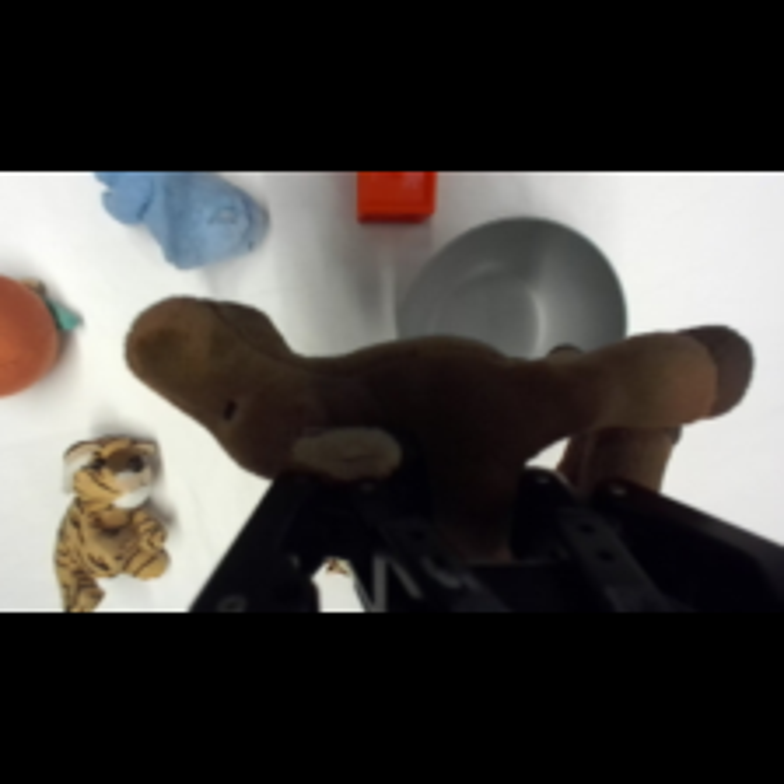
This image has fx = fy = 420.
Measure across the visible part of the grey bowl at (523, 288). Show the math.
Physical size ≈ 16.1 cm
Edge pixels: (414, 288), (621, 288)
Apparent size = 621 - 414 = 207 px
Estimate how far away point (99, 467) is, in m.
0.34
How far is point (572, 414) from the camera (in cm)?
11.9
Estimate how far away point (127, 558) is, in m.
0.36
